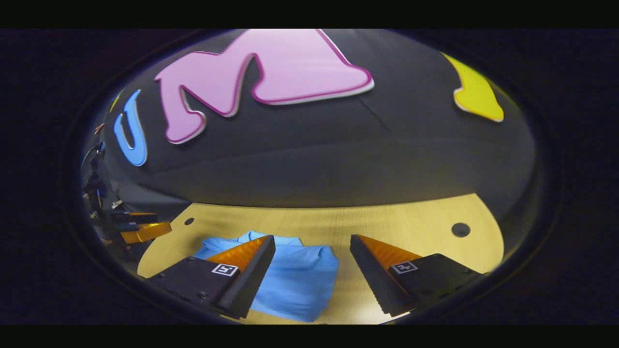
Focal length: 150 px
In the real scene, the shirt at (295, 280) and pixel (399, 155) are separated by 333 millimetres, point to point.
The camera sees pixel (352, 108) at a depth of 168 millimetres.
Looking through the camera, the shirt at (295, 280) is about 226 millimetres away.
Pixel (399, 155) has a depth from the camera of 222 millimetres.
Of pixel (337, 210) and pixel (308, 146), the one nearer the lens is pixel (308, 146).
